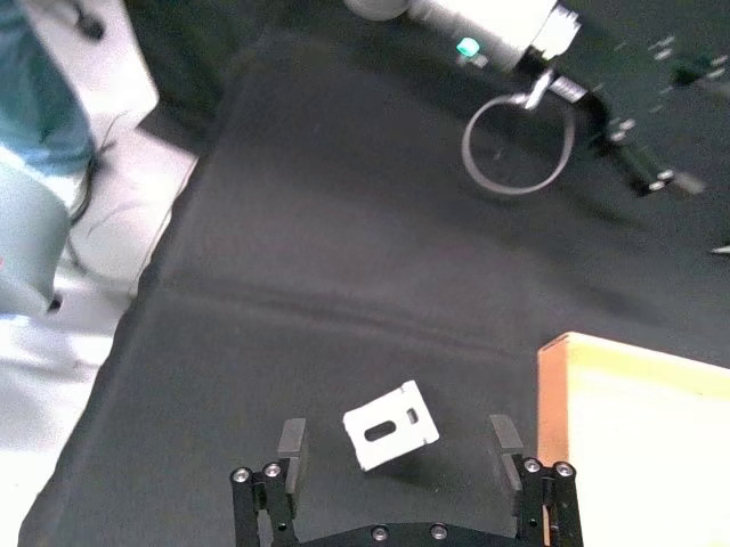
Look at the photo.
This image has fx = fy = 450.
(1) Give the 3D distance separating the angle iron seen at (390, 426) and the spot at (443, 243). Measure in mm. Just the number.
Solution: 146
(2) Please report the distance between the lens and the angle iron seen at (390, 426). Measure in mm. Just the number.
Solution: 282
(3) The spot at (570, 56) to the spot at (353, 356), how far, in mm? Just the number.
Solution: 240
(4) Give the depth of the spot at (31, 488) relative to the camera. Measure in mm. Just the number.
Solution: 529
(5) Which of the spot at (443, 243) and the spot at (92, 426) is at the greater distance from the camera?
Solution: spot at (443, 243)
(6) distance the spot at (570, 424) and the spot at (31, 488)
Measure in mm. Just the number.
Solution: 604
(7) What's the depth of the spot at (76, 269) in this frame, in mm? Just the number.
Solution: 1013
